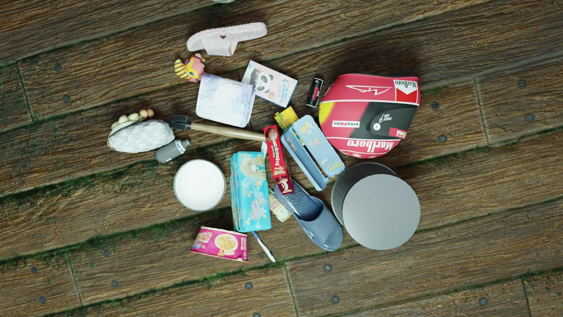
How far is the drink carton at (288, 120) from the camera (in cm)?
118.9
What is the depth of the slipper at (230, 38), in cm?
116.3
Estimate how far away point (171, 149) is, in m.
1.19
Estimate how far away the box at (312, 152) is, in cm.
115.9
